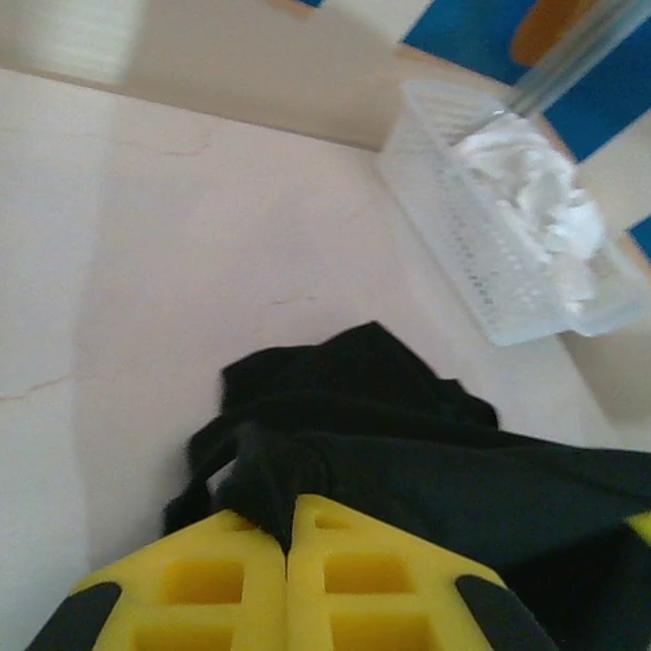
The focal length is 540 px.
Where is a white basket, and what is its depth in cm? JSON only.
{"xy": [506, 288], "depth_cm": 57.1}
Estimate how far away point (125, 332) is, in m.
0.37
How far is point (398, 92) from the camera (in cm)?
65.8
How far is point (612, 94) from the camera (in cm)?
68.7
